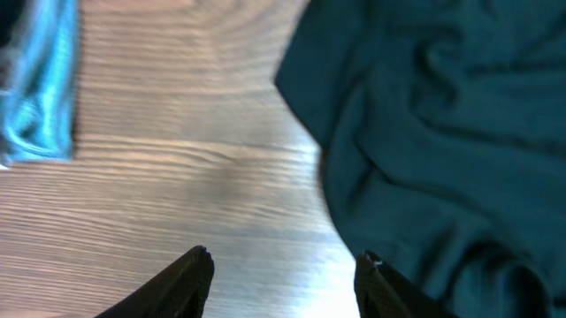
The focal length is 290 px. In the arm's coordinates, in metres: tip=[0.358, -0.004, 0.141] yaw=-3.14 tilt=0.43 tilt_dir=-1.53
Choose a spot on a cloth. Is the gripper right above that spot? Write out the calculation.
Cloth: pixel (421, 82)
Spot straight below the gripper: (285, 194)
Error right in the image ≈ 0.110 m
Error up in the image ≈ 0.094 m
Image right, in the arm's axes = (cos(yaw), sin(yaw)) = (cos(-3.14), sin(-3.14)) = (-1.000, -0.002)
Image up, in the arm's axes = (-sin(yaw), cos(yaw)) = (0.002, -1.000)
Move = error right × image right + error up × image up = 0.110 × (-1.000, -0.002) + 0.094 × (0.002, -1.000) = (-0.110, -0.094) m
New position = tip + move = (0.358, -0.004) + (-0.110, -0.094) = (0.248, -0.098) m
Distance to move = √((-0.110)² + (-0.094)²) = 0.145 m
Lined up (within 0.02 m)? 0.145 ≥ 0.02, so no
